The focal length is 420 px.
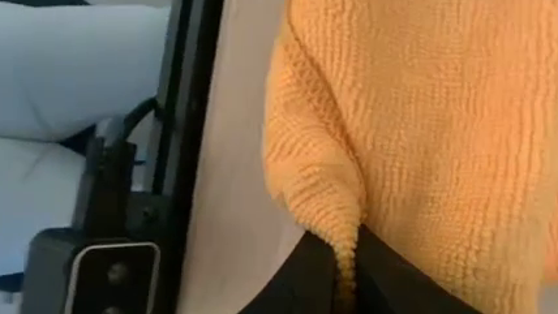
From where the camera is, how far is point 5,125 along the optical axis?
47.0 cm

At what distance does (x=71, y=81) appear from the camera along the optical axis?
44.8 cm

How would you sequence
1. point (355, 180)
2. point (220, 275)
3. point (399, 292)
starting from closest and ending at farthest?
1. point (399, 292)
2. point (355, 180)
3. point (220, 275)

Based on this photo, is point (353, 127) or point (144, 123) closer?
point (353, 127)

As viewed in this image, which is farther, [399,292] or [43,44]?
[43,44]

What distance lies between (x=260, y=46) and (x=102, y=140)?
81 millimetres

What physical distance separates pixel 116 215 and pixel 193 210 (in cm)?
3.6

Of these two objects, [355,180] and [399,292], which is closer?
[399,292]

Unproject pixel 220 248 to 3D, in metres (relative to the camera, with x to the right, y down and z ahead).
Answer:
(-0.027, 0.043, 0.201)

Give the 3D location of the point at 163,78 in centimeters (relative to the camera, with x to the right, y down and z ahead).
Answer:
(-5.7, -3.9, 21.9)

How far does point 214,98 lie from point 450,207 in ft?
0.439

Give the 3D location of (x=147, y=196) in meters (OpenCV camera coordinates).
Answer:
(-0.063, 0.019, 0.211)

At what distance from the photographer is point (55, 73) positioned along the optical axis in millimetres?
448

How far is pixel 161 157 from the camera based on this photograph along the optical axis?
8.51 inches

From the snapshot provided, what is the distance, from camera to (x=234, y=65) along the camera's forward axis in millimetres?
208

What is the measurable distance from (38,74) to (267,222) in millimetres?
369

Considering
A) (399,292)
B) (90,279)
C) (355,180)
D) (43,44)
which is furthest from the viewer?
(43,44)

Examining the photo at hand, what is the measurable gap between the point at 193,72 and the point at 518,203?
0.159m

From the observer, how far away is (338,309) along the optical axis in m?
0.087

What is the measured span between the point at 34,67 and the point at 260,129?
13.98 inches

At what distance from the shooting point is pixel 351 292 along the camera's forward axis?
8.9 centimetres

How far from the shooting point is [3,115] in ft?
1.527

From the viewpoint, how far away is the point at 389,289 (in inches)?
2.69
